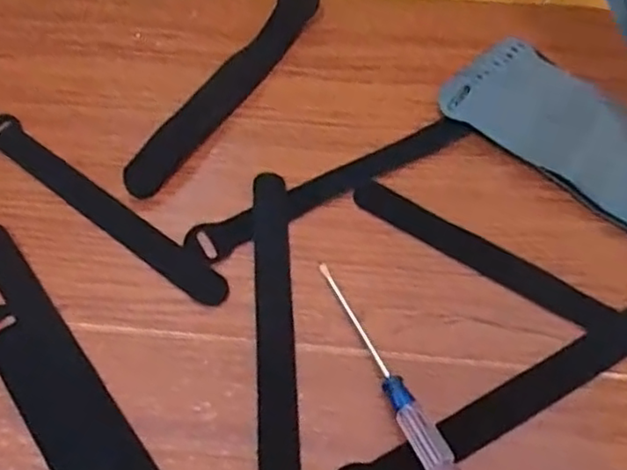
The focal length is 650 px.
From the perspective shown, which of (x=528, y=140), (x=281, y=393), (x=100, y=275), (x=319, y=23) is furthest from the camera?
(x=319, y=23)

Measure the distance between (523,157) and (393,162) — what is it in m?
0.079

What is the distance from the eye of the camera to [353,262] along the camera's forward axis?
1.162 ft

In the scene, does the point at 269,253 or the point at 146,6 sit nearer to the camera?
the point at 269,253

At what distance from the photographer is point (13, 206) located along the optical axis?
371mm

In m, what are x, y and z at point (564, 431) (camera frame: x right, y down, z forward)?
(0.117, 0.092, 0.311)

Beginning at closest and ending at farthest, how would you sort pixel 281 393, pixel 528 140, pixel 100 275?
pixel 281 393 < pixel 100 275 < pixel 528 140

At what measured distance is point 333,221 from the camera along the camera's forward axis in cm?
37.1

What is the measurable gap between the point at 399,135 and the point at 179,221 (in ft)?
0.485

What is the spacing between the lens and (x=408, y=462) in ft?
0.975

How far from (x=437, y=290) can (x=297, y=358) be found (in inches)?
3.31

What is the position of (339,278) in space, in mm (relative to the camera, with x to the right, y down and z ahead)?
(14, 23, 347)

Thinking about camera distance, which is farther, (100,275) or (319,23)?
(319,23)

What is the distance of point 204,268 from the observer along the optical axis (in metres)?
0.350

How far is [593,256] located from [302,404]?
18.2cm

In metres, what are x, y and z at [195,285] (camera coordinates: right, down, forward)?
(-0.063, 0.027, 0.343)

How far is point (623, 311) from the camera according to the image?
13.60 inches

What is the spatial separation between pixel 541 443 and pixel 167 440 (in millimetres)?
174

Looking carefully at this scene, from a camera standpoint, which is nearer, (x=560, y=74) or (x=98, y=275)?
(x=98, y=275)

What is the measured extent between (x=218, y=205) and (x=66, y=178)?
10.1cm

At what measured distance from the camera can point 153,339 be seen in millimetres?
327

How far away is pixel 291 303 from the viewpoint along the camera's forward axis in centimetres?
34.0

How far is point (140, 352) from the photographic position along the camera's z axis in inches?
12.74
